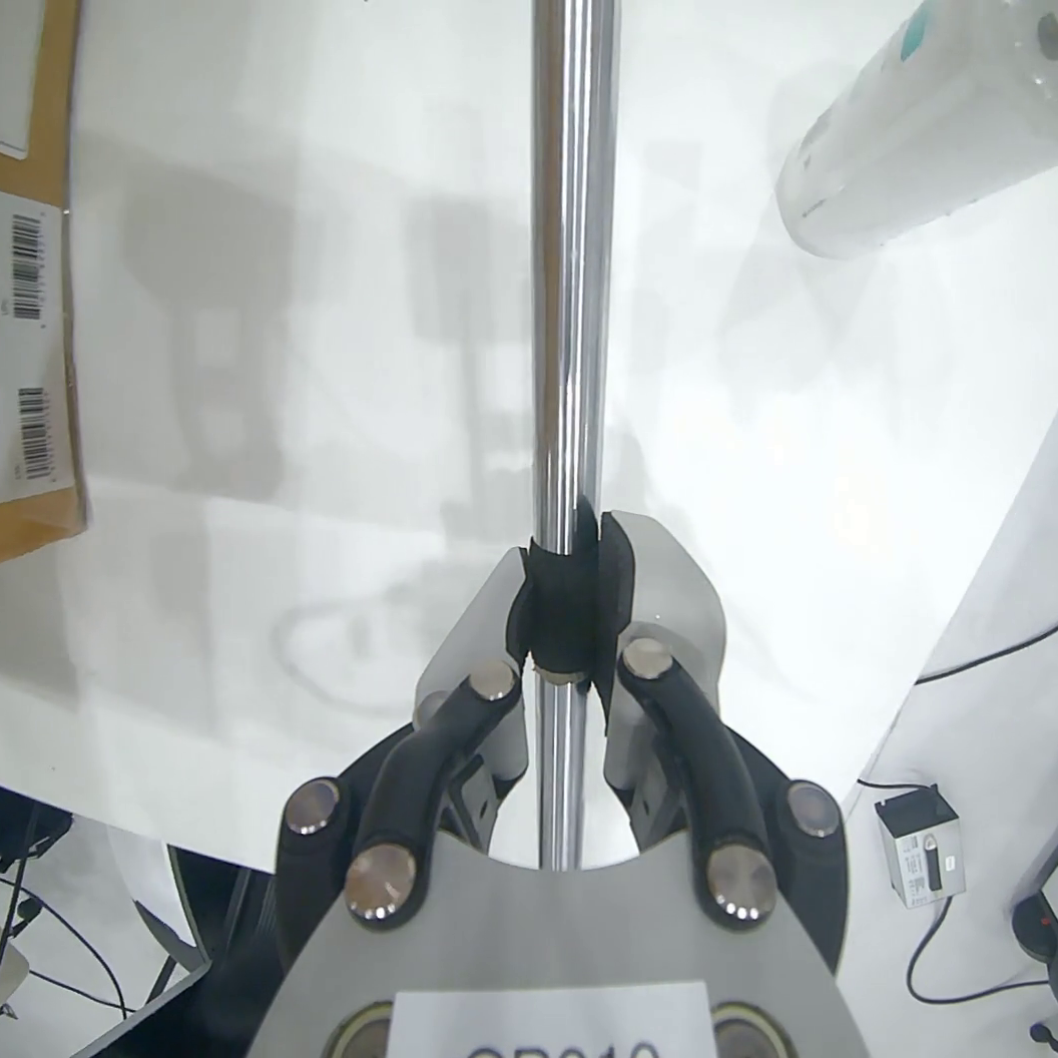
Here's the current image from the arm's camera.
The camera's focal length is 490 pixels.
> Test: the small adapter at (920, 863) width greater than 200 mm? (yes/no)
No
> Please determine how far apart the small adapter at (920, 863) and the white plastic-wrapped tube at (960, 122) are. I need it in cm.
Close to 116.3 cm.
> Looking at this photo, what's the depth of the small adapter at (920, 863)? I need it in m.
Estimated at 0.844 m.
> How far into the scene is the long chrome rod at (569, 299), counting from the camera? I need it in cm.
9.5 cm.
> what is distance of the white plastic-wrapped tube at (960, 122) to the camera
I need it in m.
Depth: 0.075 m.
